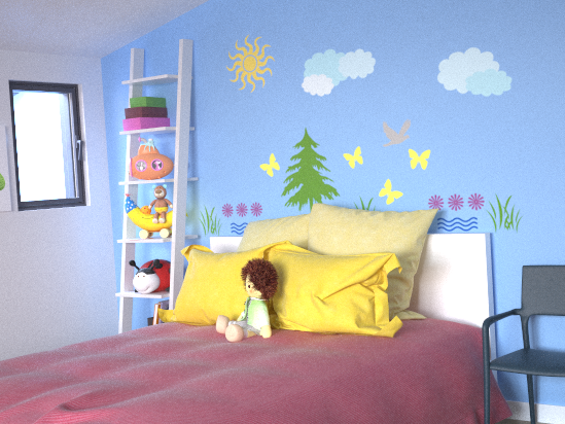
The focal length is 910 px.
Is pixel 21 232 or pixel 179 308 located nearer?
pixel 179 308

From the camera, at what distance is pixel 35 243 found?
4.88 metres

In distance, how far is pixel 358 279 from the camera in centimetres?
356

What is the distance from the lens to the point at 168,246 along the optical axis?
16.6ft

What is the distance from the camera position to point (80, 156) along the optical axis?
5144mm

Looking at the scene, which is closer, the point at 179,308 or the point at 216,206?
the point at 179,308

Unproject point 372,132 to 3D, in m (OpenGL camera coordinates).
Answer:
(0.42, 0.37, -4.23)

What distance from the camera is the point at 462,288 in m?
3.92

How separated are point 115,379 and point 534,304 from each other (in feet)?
5.70

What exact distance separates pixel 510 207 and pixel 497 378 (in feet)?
2.45

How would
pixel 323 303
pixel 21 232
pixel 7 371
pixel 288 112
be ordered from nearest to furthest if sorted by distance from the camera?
1. pixel 7 371
2. pixel 323 303
3. pixel 288 112
4. pixel 21 232

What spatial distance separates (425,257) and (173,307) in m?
1.39

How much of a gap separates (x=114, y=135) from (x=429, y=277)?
217cm

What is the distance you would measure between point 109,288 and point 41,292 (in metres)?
0.48

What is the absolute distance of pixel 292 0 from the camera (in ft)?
14.6

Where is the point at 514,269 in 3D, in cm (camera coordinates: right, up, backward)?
(98, -24, -386)

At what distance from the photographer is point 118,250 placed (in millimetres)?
5306

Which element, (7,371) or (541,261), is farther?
(541,261)

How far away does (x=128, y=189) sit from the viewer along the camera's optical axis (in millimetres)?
4933

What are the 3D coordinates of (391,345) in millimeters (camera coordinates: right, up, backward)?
(410, -501, -3416)

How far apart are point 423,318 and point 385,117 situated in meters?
0.96

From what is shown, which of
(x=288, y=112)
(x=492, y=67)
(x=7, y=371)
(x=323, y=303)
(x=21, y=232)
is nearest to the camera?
(x=7, y=371)

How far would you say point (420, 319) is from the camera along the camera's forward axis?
3.84 meters
